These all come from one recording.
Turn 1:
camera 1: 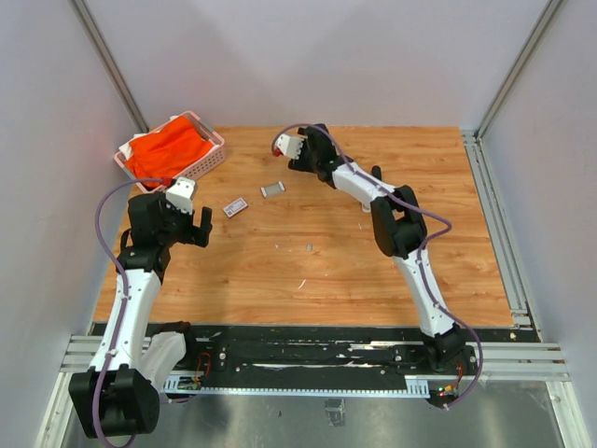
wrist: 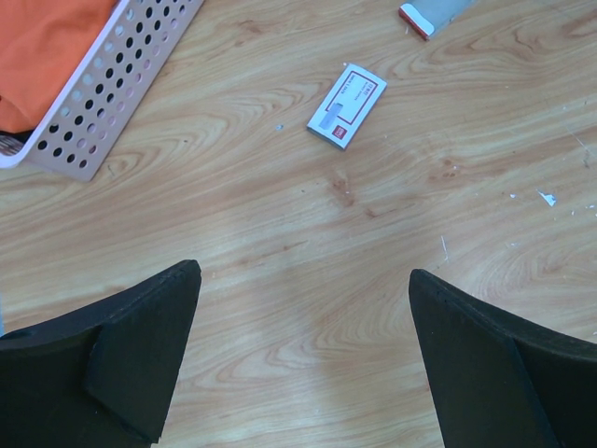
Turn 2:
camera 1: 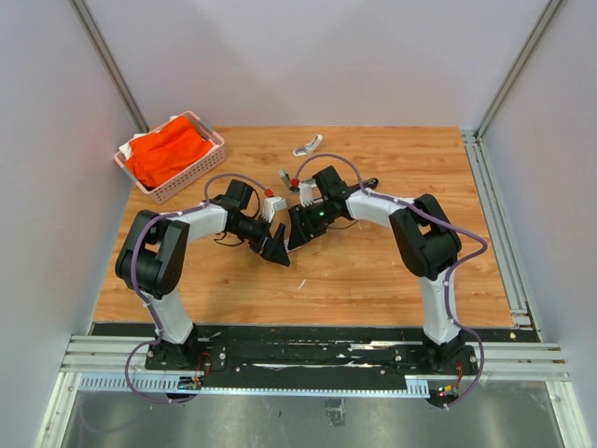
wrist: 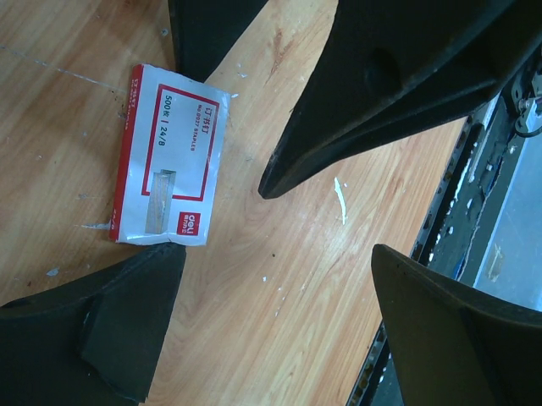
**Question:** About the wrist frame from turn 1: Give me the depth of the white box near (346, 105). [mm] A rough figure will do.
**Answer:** 309 mm.

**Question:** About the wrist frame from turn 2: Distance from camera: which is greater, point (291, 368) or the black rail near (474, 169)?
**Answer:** The black rail near (474, 169).

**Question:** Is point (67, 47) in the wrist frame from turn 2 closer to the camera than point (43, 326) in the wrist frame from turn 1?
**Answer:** No.

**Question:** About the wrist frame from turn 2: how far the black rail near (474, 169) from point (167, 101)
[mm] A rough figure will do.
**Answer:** 337 mm.

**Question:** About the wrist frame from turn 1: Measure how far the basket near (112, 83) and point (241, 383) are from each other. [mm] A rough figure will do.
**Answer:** 266 mm.

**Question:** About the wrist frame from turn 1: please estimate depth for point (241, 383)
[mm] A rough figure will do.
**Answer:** 294 mm.

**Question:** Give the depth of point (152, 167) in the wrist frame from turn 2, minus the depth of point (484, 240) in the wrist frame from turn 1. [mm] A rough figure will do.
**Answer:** -167 mm.

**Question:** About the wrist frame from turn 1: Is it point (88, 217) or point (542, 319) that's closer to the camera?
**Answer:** Point (542, 319).

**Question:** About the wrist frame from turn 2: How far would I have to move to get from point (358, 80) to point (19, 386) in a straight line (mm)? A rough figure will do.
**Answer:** 85 mm.

